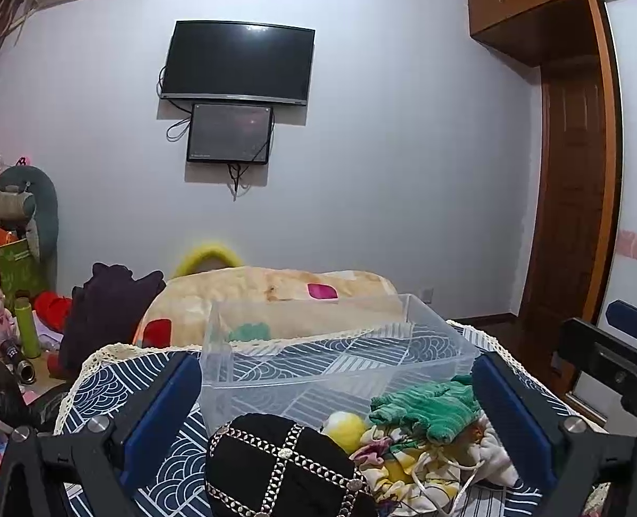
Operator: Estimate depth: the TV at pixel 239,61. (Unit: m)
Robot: 1.33
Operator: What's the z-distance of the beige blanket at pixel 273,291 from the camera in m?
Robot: 0.84
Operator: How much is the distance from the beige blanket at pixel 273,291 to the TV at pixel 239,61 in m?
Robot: 1.17
